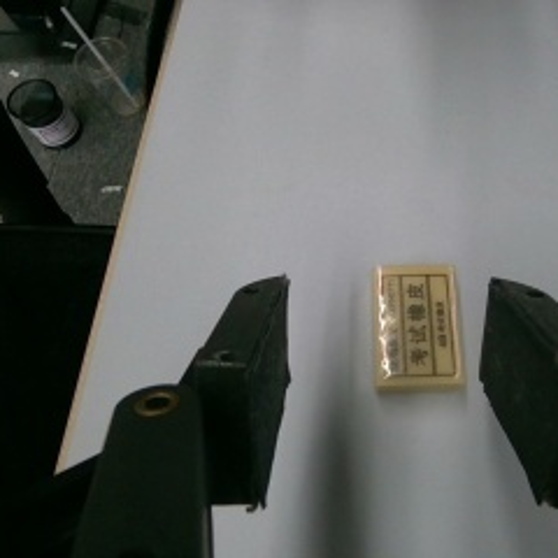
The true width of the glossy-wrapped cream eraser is 21 mm.
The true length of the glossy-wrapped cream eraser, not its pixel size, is 32 mm.
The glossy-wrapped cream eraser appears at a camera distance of 132 mm.
